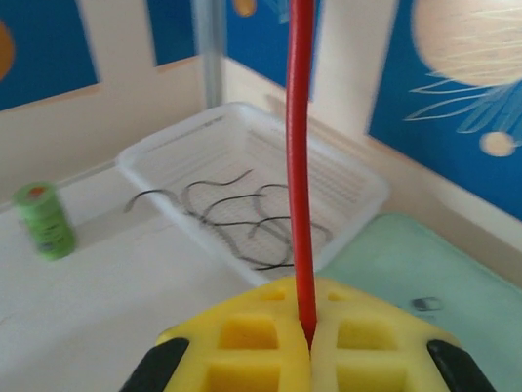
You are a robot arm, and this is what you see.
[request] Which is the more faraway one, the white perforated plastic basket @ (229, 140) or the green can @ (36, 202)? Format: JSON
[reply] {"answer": "white perforated plastic basket"}
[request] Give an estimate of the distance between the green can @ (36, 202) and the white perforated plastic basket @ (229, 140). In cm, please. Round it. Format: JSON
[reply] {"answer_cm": 33}
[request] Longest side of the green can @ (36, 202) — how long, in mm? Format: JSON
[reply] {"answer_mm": 115}
